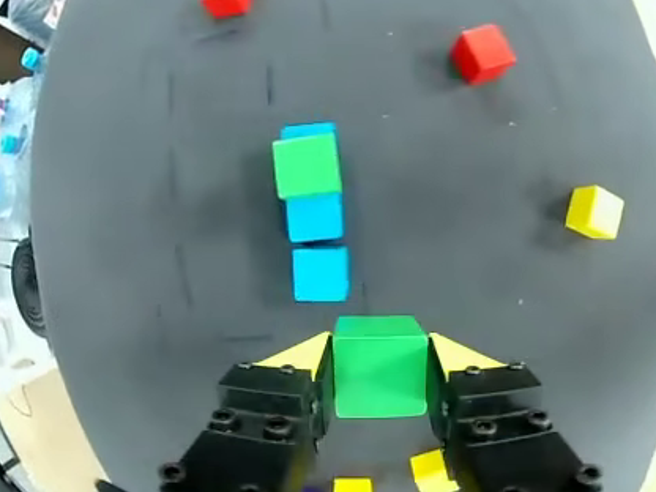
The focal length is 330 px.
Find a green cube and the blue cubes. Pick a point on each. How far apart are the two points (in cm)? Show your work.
Green cube: pixel (380, 380), depth ≈ 10.0 cm
Blue cubes: pixel (320, 275), depth ≈ 18.5 cm
Gap across the image ≈ 3.9 cm
Depth gap = 18.5 - 10.0 = 8.5 cm
Straight-line distance = √(gap across the image² + depth gap²) = √(3.9² + 8.5²) = 9.4 cm
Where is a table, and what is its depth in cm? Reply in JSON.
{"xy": [158, 158], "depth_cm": 21.2}
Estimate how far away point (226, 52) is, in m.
0.217
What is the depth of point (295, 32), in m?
0.220
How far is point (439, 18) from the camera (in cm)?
22.5
